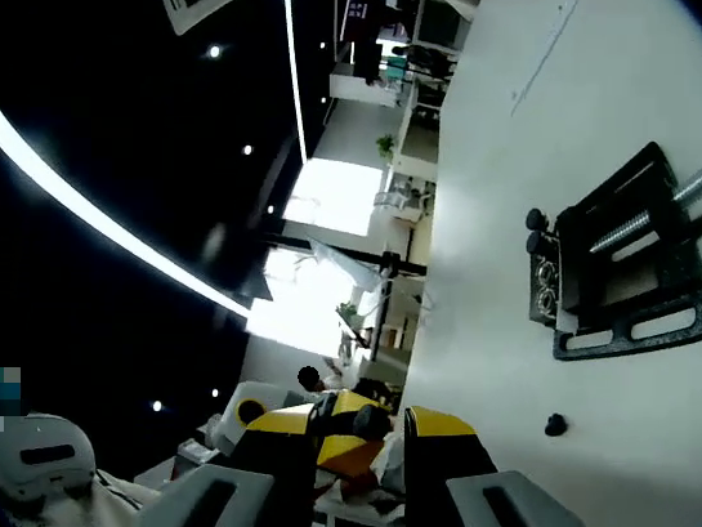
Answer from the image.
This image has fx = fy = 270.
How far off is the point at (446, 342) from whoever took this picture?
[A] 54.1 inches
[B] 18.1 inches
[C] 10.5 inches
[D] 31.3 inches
[B]
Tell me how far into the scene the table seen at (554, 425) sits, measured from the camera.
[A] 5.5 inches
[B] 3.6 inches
[A]
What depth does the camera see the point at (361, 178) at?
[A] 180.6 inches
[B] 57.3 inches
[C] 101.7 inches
[A]
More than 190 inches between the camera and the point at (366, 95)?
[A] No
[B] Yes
[A]
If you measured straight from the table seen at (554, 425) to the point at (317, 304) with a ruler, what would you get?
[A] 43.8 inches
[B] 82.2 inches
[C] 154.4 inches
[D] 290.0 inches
[C]
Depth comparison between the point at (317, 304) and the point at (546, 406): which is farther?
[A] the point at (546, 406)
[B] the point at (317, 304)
[B]
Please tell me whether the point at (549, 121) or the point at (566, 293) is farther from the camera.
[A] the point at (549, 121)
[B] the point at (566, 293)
[A]
